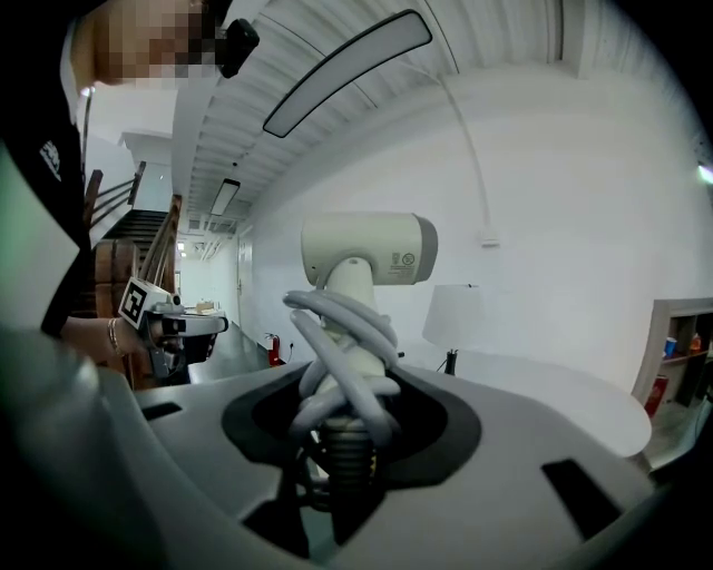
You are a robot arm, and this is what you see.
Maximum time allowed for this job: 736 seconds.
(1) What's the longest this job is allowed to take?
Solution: 736 seconds
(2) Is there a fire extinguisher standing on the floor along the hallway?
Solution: Yes, a red one.
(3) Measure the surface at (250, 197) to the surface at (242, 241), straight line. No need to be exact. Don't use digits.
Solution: Three feet.
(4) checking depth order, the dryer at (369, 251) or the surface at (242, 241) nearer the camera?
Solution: The dryer at (369, 251).
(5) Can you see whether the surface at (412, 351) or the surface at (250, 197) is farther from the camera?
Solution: The surface at (250, 197).
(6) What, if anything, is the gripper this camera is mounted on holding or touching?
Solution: Nothing that can be clearly seen.
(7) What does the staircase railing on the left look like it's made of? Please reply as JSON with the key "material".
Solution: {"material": "wood"}
